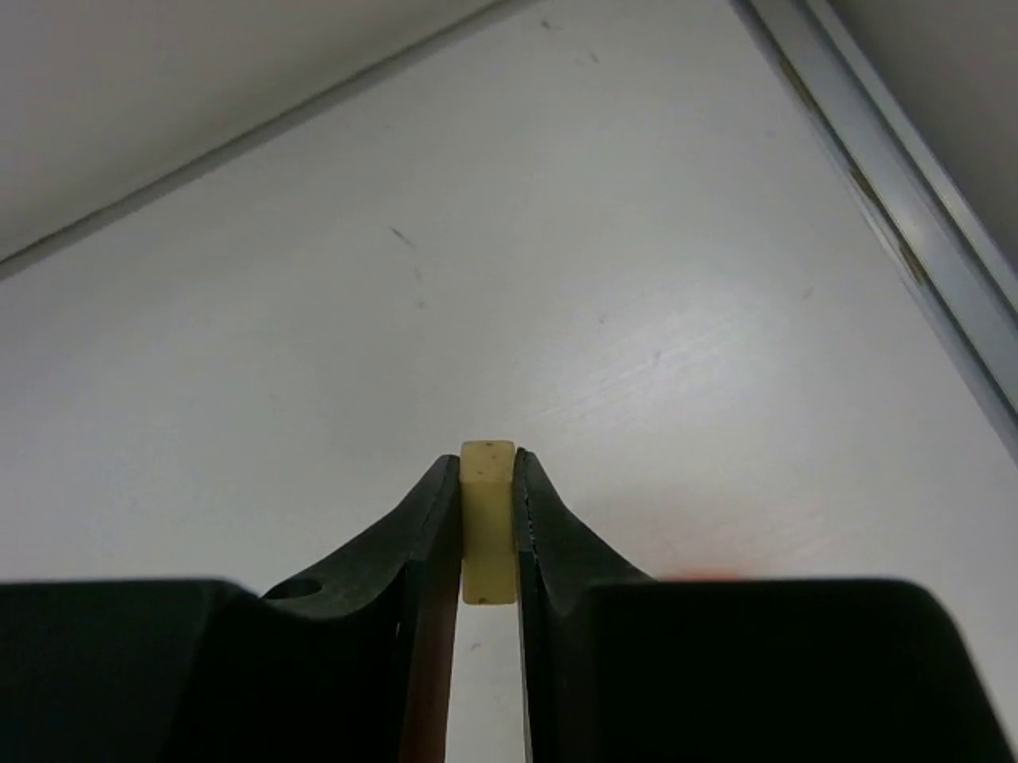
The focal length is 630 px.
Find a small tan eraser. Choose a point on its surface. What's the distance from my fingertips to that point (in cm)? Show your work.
Where the fingertips would meet: pixel (490, 467), depth ≈ 14.9 cm
Small tan eraser: pixel (485, 460), depth ≈ 14.7 cm
Forward = object depth - fingertip depth = 14.7 - 14.9 = -0.2 cm
Right of the fingertips ≈ -0.1 cm
Down from the fingertips ≈ -0.2 cm
Straight-line distance = √(forward² + right² + down²) = √((-0.2)² + (-0.1)² + (-0.2)²) = 0.3 cm
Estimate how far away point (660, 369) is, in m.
0.37
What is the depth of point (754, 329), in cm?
36.6
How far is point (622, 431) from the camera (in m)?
0.37
